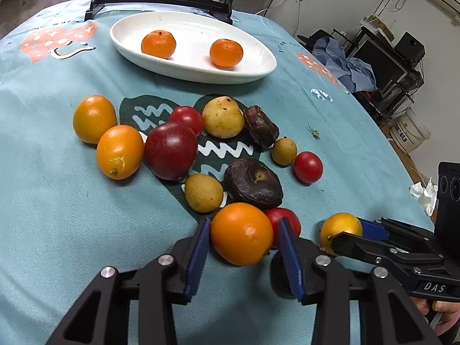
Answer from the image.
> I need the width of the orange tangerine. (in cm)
3.8 cm.
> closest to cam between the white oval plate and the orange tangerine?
The orange tangerine.
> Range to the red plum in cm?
12.0 cm.
